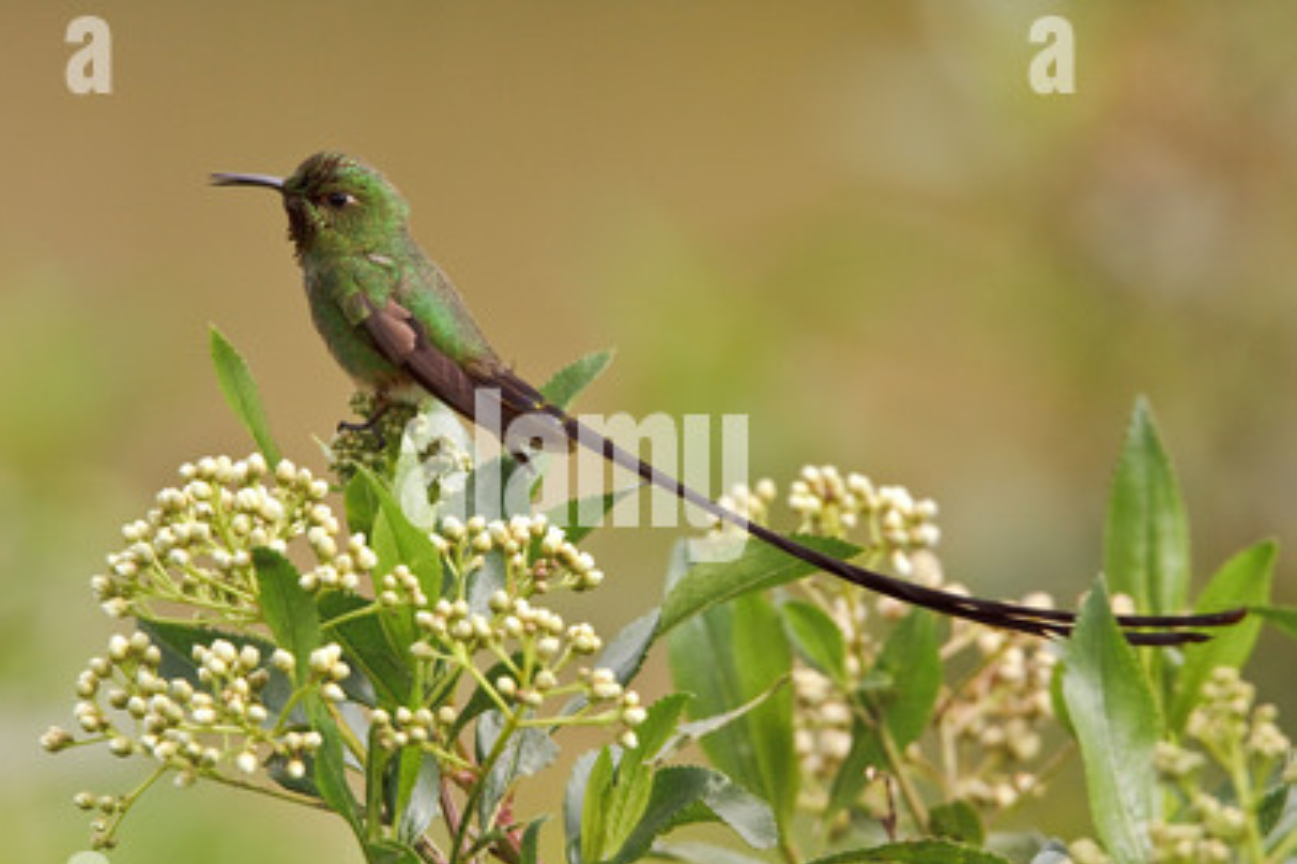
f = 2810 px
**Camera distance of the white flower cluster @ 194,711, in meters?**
0.461 meters

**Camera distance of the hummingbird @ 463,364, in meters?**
0.565 meters

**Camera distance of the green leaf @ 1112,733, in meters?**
0.463 meters

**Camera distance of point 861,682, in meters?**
0.547 meters

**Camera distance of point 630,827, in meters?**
0.478 meters

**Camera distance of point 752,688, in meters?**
0.540 meters

